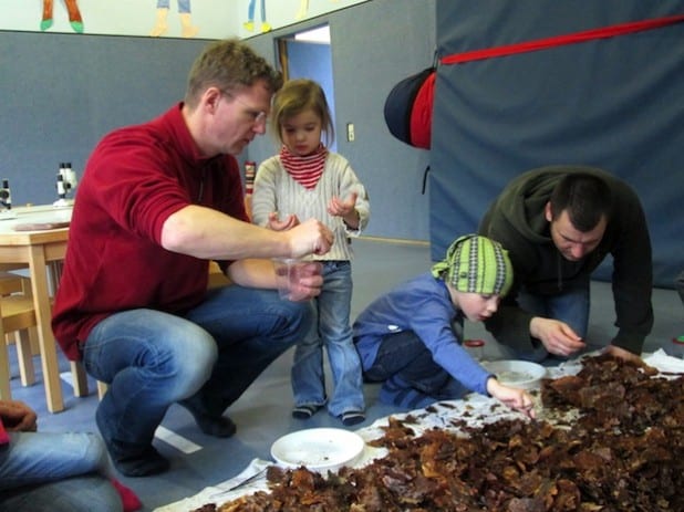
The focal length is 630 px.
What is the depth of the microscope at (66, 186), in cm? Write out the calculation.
Opposite edges: (68, 162), (64, 206)
Actual size ≈ 23.3 cm
Size in the image = √((68 - 64)² + (206 - 162)²) = 44 px
Depth = focal length · actual size / size in the image = 630 · 23.3 / 44 = 333.6 cm
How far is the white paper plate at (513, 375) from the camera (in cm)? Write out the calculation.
Opposite edges: (481, 362), (543, 378)
Actual size ≈ 23.6 cm
Size in the image = √((543 - 481)² + (378 - 362)²) = 64 px
Depth = focal length · actual size / size in the image = 630 · 23.6 / 64 = 232.3 cm
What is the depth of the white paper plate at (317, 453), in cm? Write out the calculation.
Opposite edges: (270, 450), (364, 450)
Actual size ≈ 26.7 cm
Size in the image = 364 - 270 = 94 px
Depth = focal length · actual size / size in the image = 630 · 26.7 / 94 = 178.9 cm
